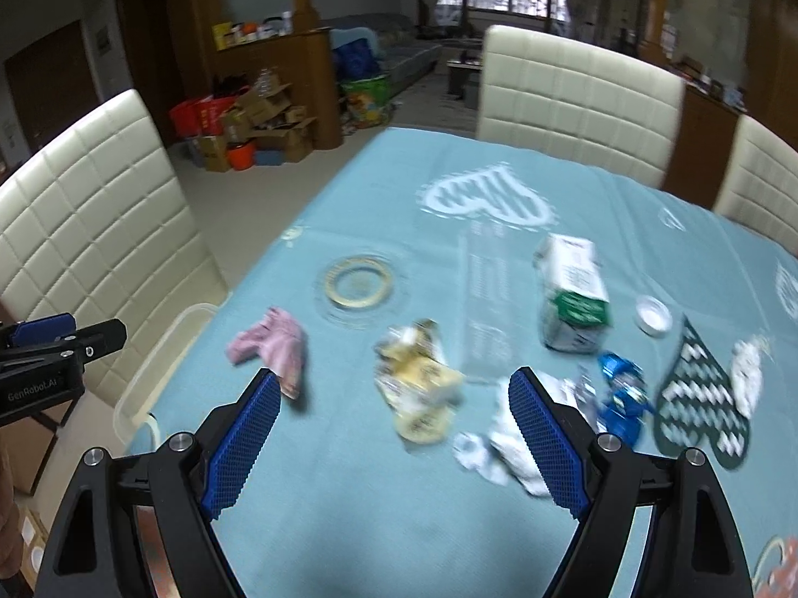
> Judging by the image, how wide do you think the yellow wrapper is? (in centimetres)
5.1
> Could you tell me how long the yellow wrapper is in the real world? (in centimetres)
8.2
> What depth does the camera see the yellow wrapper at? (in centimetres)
21.3
